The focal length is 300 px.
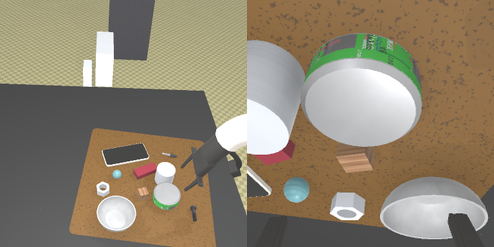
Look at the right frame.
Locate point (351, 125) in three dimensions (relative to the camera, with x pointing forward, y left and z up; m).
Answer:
(0.218, 0.014, -0.002)

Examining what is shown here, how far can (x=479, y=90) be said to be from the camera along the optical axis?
9.08 inches

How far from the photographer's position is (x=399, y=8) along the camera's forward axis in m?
0.187

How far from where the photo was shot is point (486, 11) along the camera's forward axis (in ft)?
0.608

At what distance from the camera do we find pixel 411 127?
216 millimetres

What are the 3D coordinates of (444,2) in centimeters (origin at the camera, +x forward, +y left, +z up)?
(18.3, -4.4, 7.2)

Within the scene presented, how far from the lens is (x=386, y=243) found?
0.497 meters

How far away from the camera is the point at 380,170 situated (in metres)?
0.324

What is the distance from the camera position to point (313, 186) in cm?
36.2

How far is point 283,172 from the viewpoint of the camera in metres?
0.342

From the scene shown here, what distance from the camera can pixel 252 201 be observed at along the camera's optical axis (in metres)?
0.409

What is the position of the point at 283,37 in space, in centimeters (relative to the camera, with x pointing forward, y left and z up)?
(20.8, 6.0, 5.9)
